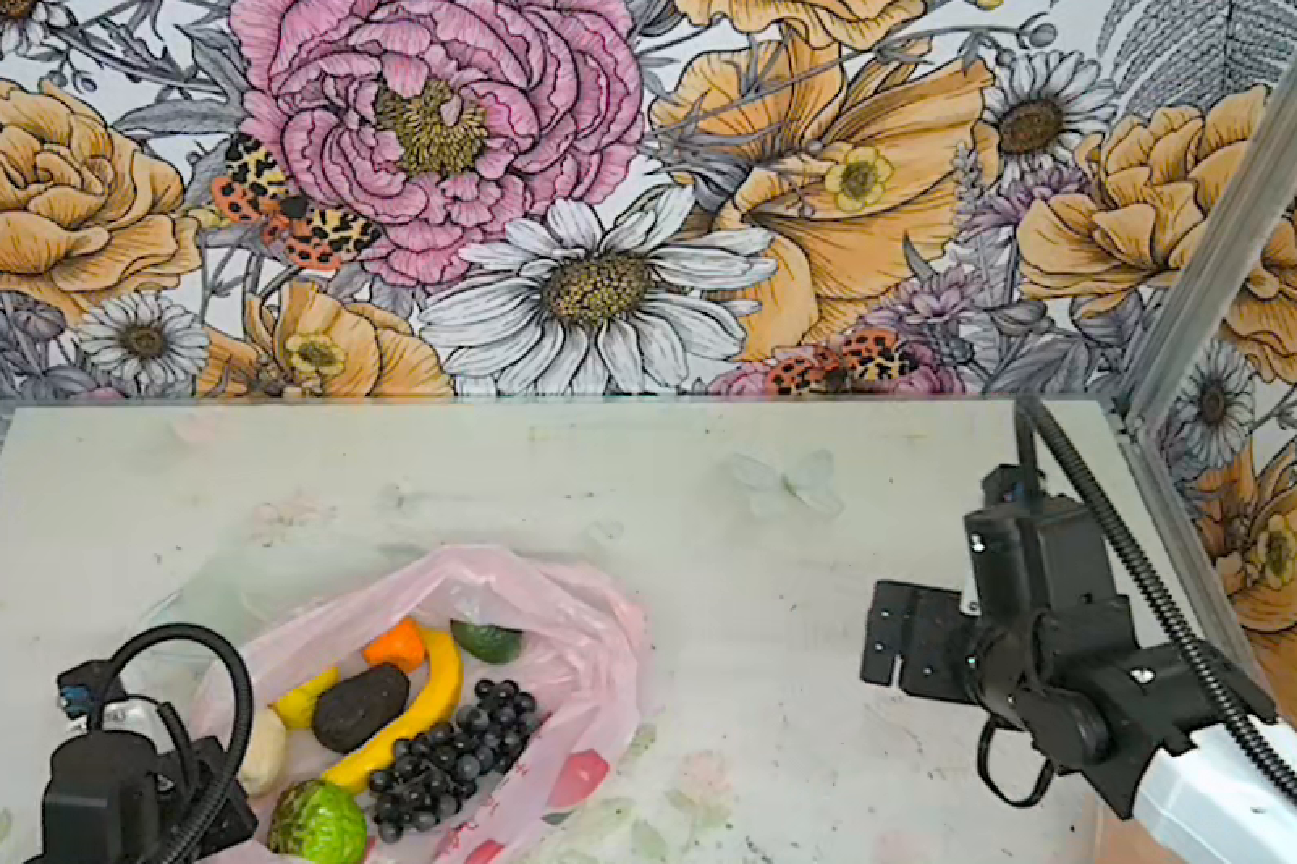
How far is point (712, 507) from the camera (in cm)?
118.6
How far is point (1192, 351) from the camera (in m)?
1.197
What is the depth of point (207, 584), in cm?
110.7
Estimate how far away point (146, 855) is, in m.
0.686
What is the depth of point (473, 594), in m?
1.003
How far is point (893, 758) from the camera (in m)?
0.996
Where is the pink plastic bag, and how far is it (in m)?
(595, 673), 0.957 m
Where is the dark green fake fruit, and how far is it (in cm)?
(497, 643), 101.1 cm
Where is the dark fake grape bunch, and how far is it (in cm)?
(426, 779), 93.0 cm
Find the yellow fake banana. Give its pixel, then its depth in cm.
(447, 664), 101.8 cm
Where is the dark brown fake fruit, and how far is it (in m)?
(354, 706), 0.965 m
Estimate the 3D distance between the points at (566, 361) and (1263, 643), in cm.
68.9
